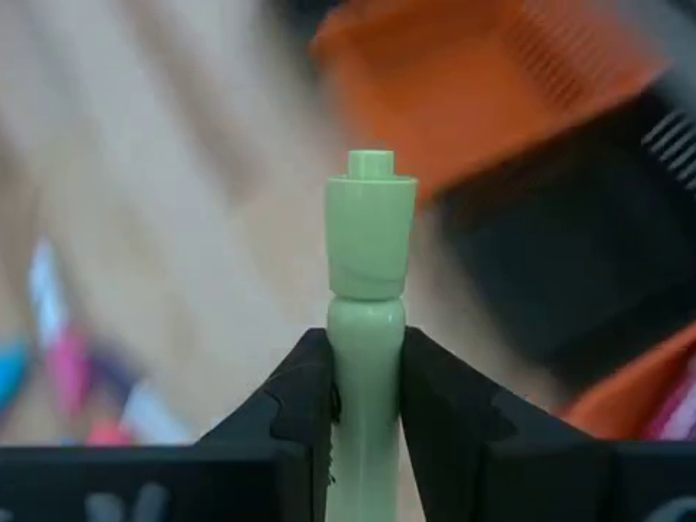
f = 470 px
pixel (386, 42) camera range: 0.289 metres
pixel (202, 197) camera depth: 0.278 metres
pixel (183, 58) observed depth: 0.311 metres
farther from viewpoint pixel (164, 110) vs pixel (54, 306): pixel (164, 110)
pixel (595, 212) camera distance: 0.292 metres
sensor-to-pixel (31, 108) distance: 0.290 metres
